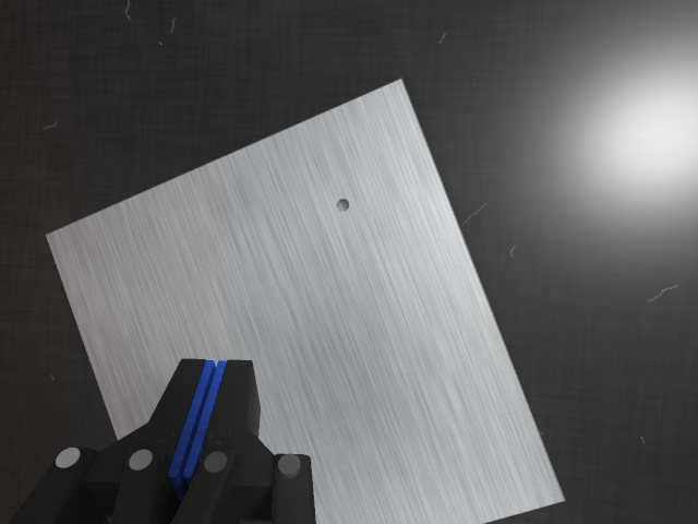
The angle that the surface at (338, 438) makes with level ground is 0 degrees.
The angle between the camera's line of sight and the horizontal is 81 degrees.
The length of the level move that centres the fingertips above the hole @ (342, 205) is 6 cm.
